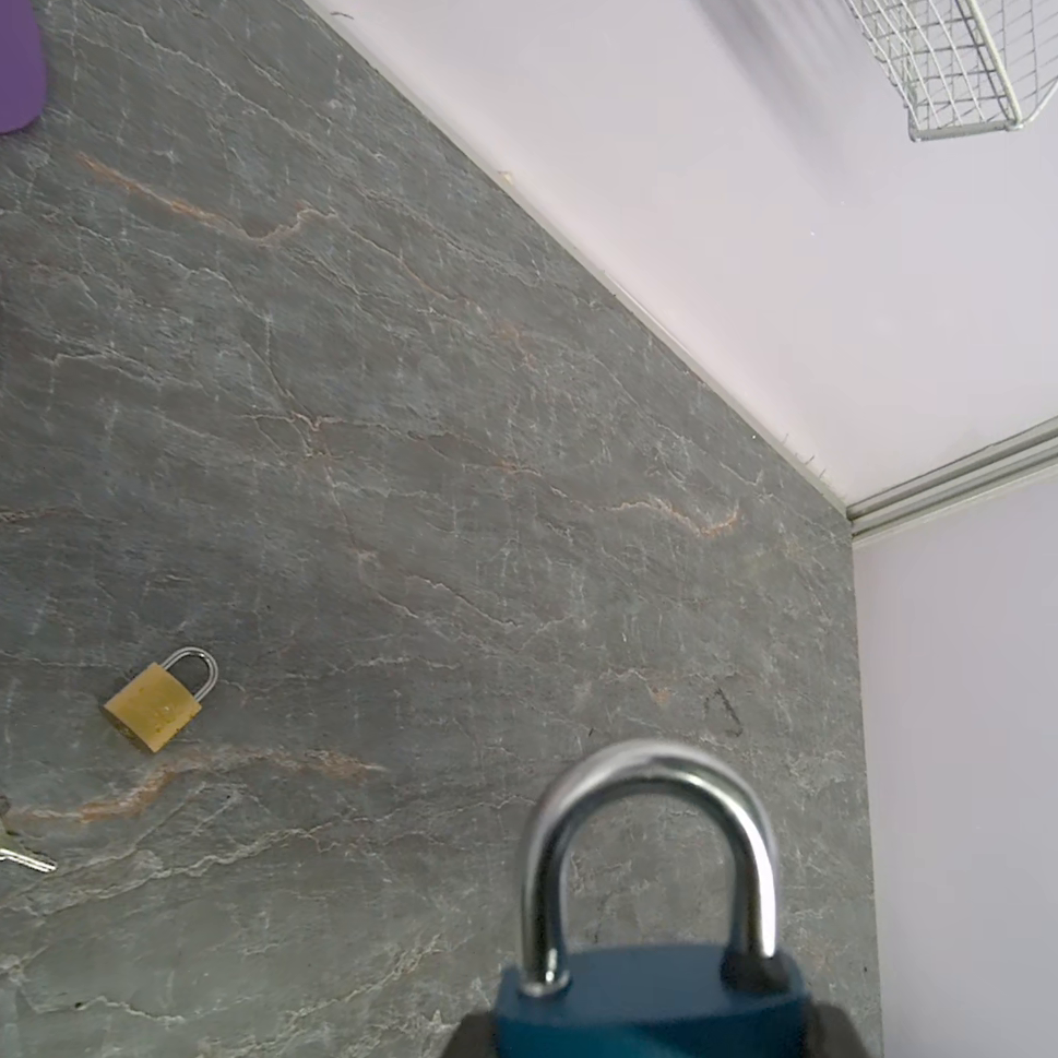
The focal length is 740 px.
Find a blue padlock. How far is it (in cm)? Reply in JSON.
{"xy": [655, 1038], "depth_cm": 8.0}
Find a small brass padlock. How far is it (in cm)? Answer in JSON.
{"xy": [153, 706], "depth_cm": 28.6}
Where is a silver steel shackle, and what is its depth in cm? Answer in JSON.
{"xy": [640, 765], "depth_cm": 8.5}
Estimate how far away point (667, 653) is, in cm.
54.7
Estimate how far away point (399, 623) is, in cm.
38.7
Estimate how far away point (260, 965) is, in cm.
30.2
